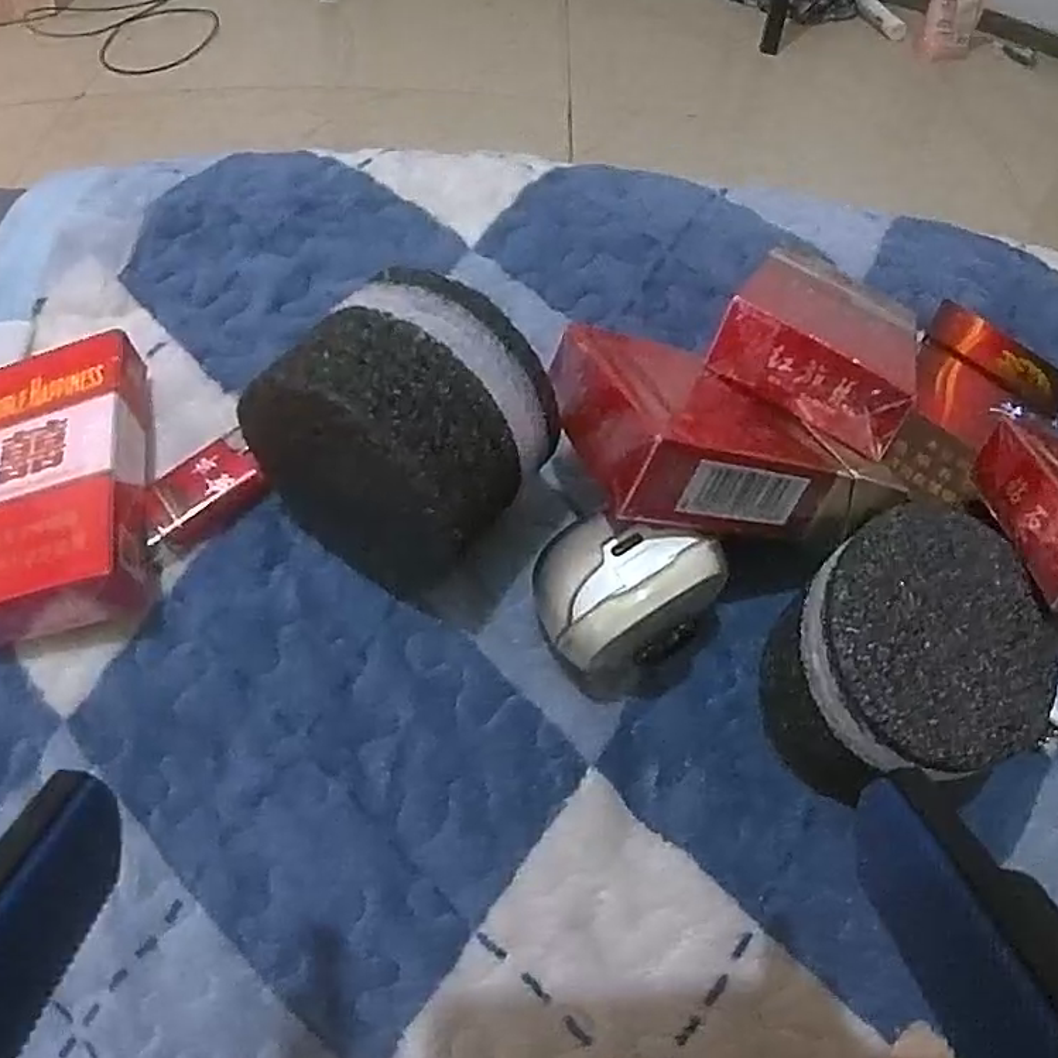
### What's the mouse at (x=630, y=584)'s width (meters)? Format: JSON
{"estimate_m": 0.040}

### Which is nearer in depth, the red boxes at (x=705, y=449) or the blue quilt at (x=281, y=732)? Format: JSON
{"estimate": "red boxes"}

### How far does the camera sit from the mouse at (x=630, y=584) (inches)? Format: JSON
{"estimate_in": 7.2}

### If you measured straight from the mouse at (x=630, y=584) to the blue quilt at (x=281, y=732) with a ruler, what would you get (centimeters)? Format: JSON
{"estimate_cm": 9.1}

